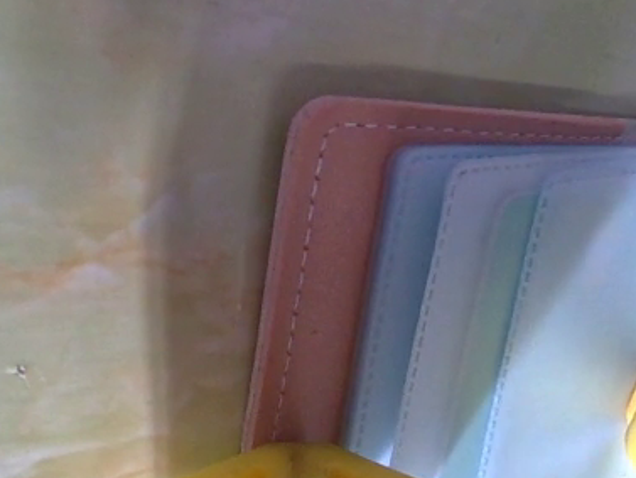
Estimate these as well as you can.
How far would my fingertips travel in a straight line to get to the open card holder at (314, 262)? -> The open card holder at (314, 262) is 2.9 centimeters away.
